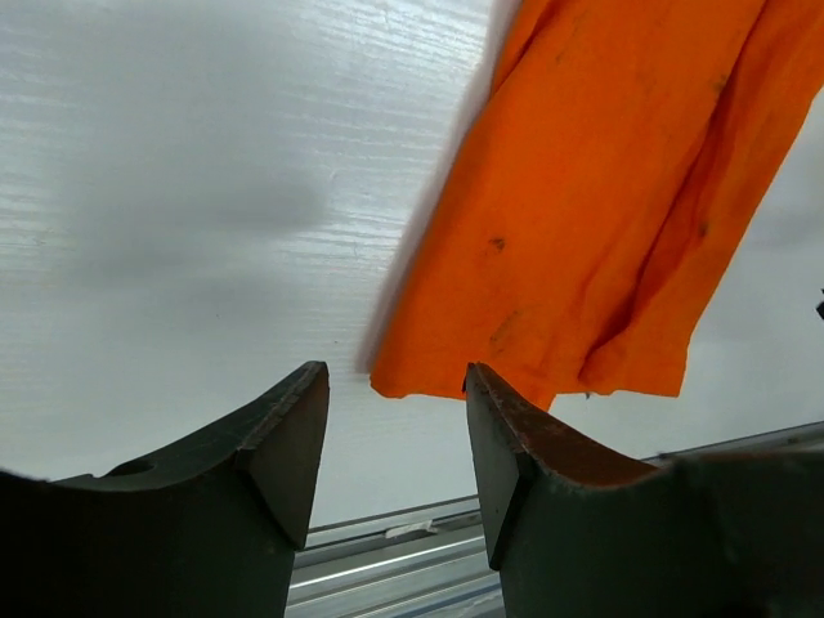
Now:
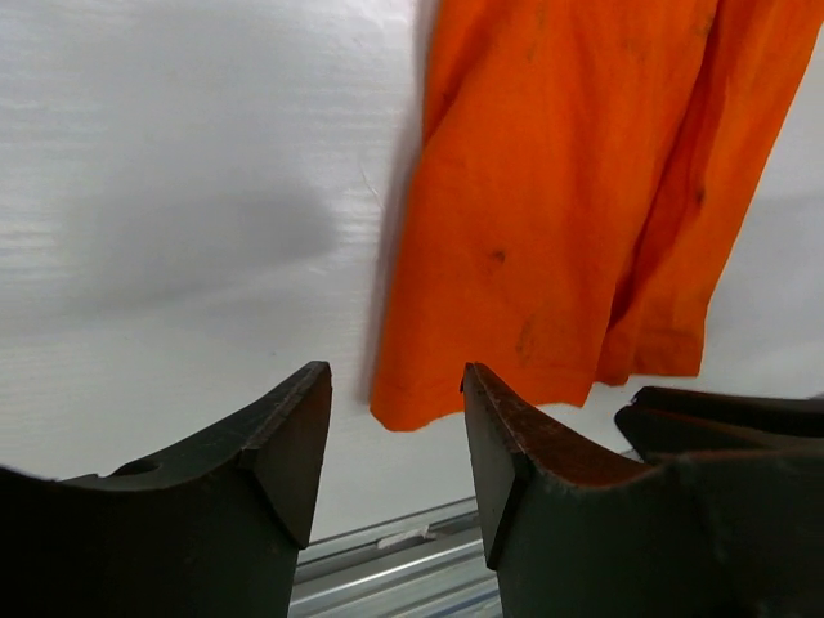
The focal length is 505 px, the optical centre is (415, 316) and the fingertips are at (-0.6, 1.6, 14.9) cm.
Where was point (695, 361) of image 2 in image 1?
[676, 383]
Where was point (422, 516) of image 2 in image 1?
[423, 512]
